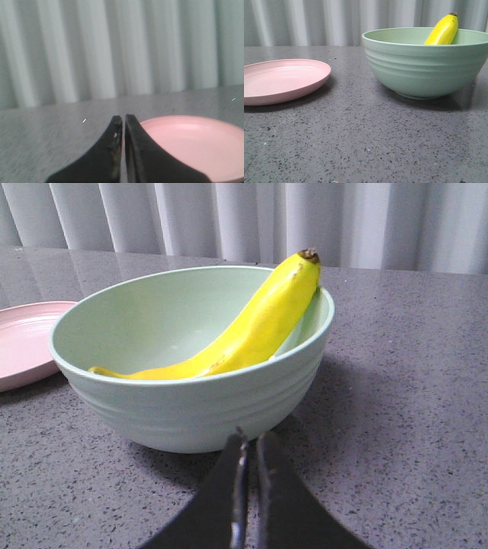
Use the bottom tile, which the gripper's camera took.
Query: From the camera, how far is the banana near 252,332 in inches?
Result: 11.2
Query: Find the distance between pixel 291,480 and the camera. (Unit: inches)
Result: 3.3
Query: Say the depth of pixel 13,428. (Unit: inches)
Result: 12.5
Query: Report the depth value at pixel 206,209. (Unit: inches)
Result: 27.7
